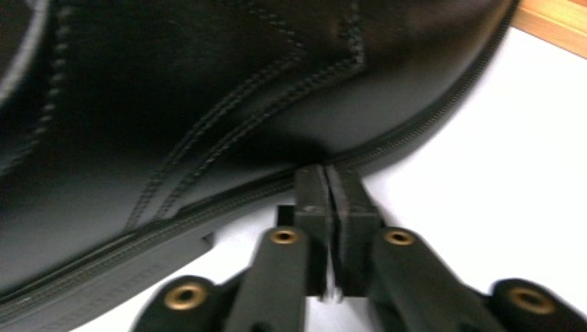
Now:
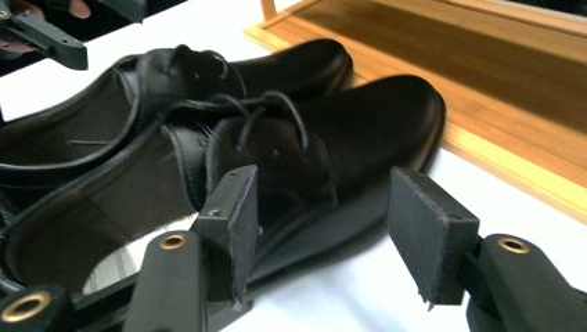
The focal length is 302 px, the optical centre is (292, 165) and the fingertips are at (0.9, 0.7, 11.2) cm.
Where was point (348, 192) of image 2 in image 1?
[382, 58]
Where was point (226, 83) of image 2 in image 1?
out of view
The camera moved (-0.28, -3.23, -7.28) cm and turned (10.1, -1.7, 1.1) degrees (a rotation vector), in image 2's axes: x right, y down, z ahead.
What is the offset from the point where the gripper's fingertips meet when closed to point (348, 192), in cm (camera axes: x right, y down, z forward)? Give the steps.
Same point in image 1: (382, 58)
Lens distortion: small
Without the rotation = (382, 58) rotated by (-10.1, 1.7, -1.1) degrees = (386, 113)
Shift in y = 113 - 192 = -79 px
Pixels from centre = 113 - 165 = -52 px
Depth = (focal length * move down - pixels from centre * move ahead) / shift = (302 * (-3.23) - (-52) * (-7.28)) / (-79) = (-975.46 - 378.56) / (-79) = -1354.02 / (-79) = 17.1 cm
Right of the camera = (x - centre x) * depth / focal length = (348 - 292) * 17.1 / 302 = 3.2 cm
Down from the camera = (y - centre y) * depth / focal length = (192 - 165) * 17.1 / 302 = 1.5 cm
Offset = (right, down, depth) - fingertips = (3.2, 1.5, 17.1) - (0.9, 0.7, 11.2) = (2.3, 0.8, 5.9) cm
If I closed now, would that point be between the fingertips? no
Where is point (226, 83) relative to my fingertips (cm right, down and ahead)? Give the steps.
Same point in image 1: out of view, so can't triangulate
Depth ≈ 18.5 cm
Right of the camera = (x - centre x) * depth / focal length = (226 - 292) * 18.5 / 302 = -4.0 cm
Down from the camera = (y - centre y) * depth / focal length = (83 - 165) * 18.5 / 302 = -5.0 cm
Offset = (right, down, depth) - fingertips = (-4.0, -5.0, 18.5) - (0.9, 0.7, 11.2) = (-4.9, -5.7, 7.3) cm
If I closed now, would that point be between the fingertips? no
